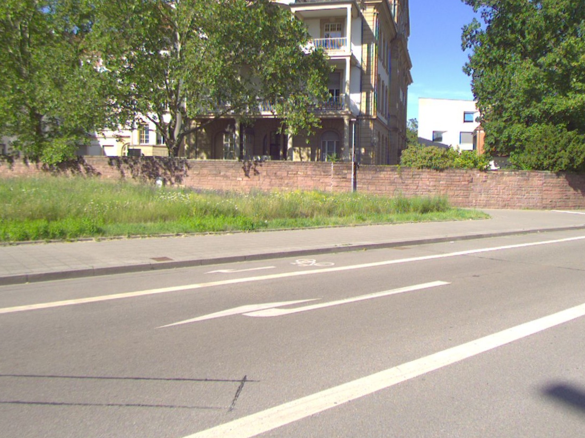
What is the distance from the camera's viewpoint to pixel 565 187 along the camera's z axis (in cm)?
3211

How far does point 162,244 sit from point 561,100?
28.5m

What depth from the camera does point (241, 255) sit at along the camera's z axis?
10.6 m

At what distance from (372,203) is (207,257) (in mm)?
10930

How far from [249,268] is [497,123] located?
50602 millimetres

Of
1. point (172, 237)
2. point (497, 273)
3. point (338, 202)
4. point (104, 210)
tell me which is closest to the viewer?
point (497, 273)

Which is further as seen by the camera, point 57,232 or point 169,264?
point 57,232

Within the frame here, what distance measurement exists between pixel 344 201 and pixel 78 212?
31.7 ft

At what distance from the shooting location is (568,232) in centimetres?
1797

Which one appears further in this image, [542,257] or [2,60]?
[2,60]

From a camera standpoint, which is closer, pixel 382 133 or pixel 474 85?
pixel 474 85

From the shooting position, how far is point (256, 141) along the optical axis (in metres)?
44.4

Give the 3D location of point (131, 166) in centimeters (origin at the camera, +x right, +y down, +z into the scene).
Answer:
(-1021, -324, 3348)

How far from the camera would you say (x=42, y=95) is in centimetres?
3033

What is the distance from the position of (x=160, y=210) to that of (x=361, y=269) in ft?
23.3

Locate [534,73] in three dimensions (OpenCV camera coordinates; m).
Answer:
(14.85, -8.58, 31.64)

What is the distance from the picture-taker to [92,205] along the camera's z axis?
1393 cm

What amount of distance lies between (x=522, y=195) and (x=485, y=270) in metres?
23.8

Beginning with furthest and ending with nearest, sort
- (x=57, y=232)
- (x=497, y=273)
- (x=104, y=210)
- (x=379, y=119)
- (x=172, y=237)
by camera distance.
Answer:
(x=379, y=119) → (x=104, y=210) → (x=172, y=237) → (x=57, y=232) → (x=497, y=273)

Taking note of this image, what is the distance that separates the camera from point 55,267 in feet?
28.4

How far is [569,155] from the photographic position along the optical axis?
101ft

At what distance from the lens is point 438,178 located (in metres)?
29.9

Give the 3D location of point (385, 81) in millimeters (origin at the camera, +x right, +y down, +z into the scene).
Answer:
(8616, -12241, 47991)
